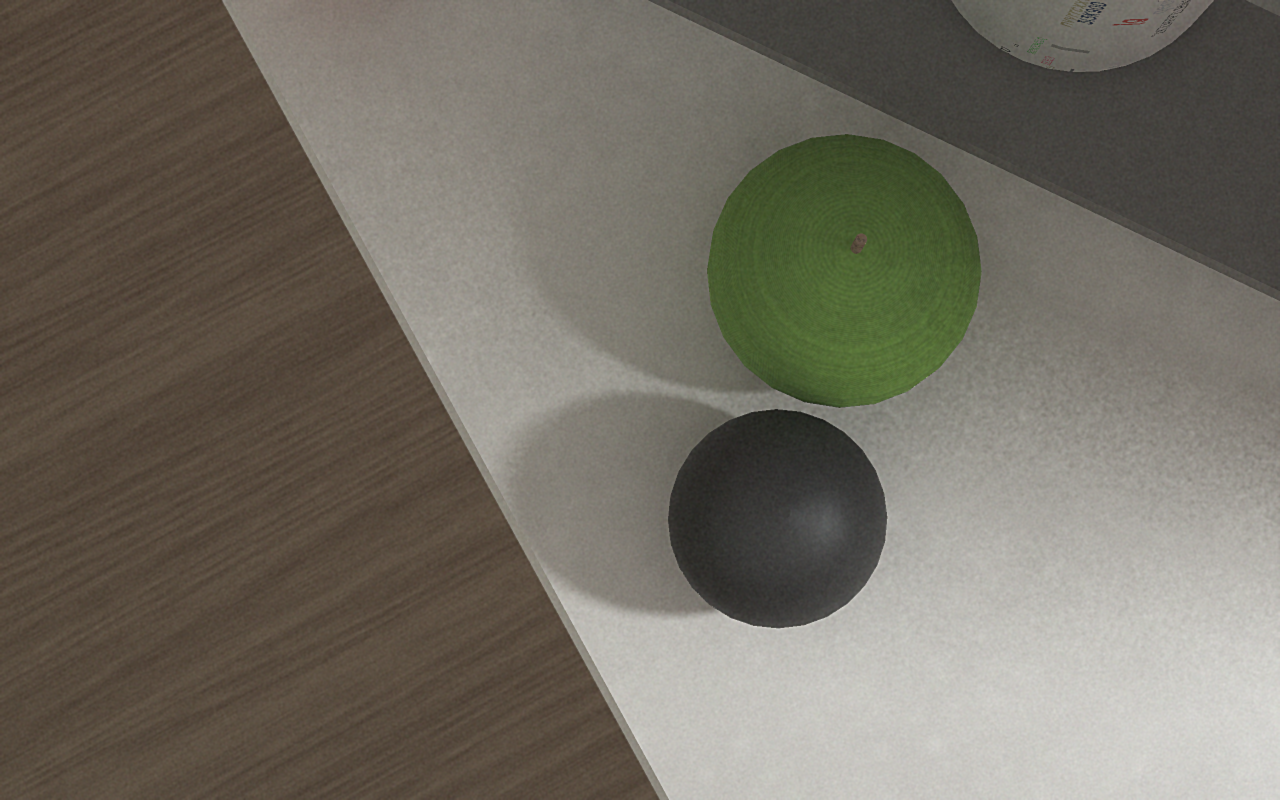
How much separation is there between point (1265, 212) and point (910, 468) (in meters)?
0.105

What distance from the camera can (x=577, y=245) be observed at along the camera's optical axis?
511mm

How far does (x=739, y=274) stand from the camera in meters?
0.462

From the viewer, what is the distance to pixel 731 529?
45.6 cm

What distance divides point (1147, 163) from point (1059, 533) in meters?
0.092

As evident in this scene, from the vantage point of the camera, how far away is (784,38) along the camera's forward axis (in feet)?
1.669

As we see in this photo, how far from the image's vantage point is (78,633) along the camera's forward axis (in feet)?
4.114

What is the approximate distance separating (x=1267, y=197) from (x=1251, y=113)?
0.069 ft

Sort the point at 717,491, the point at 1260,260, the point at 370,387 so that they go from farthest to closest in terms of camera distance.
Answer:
the point at 370,387 > the point at 1260,260 > the point at 717,491

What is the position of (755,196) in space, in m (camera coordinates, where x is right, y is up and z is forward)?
(0.026, 0.045, 0.464)

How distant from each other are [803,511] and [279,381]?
857mm

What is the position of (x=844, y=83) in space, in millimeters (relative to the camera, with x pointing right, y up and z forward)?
(50, 77, 507)

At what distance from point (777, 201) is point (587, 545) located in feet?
0.326

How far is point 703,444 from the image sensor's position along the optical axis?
18.59 inches

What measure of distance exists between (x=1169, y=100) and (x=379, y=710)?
83.5 centimetres

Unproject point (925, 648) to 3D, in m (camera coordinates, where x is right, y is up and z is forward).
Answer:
(0.068, -0.059, 0.500)

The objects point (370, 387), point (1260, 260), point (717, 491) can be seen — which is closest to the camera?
point (717, 491)

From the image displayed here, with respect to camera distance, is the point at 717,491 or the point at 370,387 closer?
the point at 717,491

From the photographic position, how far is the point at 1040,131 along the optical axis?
0.506m

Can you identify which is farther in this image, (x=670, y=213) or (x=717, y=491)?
(x=670, y=213)

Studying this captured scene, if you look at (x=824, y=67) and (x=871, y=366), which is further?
(x=824, y=67)

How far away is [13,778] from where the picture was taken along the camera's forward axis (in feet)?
4.083

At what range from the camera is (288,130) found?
1288 mm
